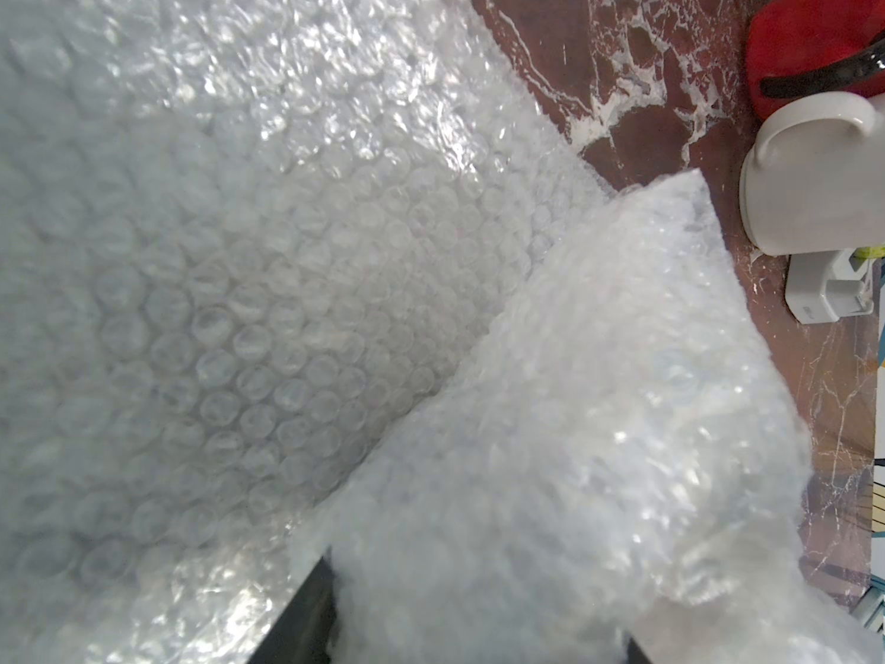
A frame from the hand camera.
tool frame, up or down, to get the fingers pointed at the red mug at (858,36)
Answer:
Up
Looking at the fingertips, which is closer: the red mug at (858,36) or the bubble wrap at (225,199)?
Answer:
The bubble wrap
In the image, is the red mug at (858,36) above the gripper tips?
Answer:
Yes
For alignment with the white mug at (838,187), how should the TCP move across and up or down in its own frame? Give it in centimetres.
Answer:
23.8 cm right, 5.5 cm up
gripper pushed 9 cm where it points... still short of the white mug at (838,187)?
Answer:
Yes
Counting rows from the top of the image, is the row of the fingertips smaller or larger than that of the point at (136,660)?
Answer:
Smaller
